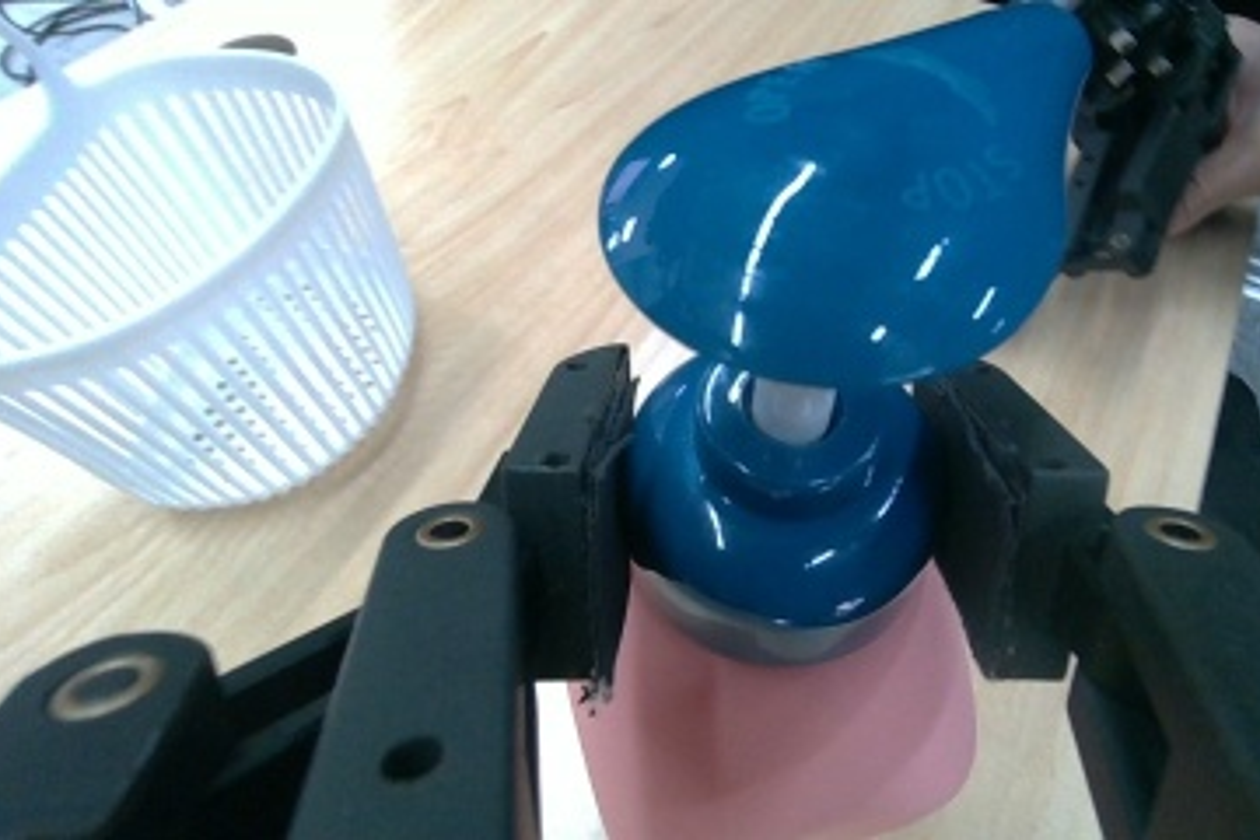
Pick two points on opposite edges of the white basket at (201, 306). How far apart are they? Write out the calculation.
Physical size ≈ 15.4 cm
Opposite edges: (184, 506), (210, 56)
Apparent size = √((210 − 184)² + (506 − 56)²) = 451 px
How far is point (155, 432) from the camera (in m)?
0.217
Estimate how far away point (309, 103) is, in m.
0.265
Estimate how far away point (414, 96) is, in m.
0.405
